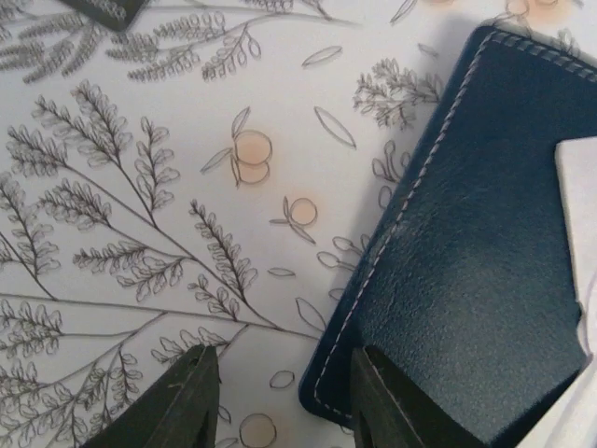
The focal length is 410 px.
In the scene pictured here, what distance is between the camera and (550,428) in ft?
0.341

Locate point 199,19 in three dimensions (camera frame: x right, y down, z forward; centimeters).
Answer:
(-2.5, -5.2, 10.1)

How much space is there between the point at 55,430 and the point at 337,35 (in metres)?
0.120

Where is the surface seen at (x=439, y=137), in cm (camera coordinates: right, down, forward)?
(3.6, -2.2, 10.4)

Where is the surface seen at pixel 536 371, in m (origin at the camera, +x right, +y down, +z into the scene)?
(0.060, 0.037, 0.104)

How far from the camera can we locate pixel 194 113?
0.100 metres

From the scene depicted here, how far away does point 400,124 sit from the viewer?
0.106 meters

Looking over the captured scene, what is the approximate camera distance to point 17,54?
0.095 meters

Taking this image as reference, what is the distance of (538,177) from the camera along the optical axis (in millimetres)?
106

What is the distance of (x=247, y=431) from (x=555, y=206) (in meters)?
0.096

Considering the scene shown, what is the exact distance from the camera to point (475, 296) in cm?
10.2

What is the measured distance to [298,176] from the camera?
0.335 ft

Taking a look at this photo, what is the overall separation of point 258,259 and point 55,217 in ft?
0.166

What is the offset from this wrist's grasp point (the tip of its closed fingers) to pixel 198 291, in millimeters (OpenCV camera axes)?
(-22, -18, 3)

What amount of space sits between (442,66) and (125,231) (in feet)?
0.301

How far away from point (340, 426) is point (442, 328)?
1.37 inches

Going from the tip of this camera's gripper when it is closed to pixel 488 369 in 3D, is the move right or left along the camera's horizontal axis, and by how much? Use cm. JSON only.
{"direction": "right", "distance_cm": 5.0}

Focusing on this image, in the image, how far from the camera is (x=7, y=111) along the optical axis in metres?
0.095

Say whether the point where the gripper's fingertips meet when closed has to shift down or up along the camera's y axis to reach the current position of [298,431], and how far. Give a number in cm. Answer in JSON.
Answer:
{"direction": "down", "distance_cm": 1.7}

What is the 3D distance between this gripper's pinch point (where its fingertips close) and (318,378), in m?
0.010

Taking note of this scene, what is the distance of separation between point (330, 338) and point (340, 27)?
79 millimetres

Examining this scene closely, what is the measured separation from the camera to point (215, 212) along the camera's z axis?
9.9 centimetres
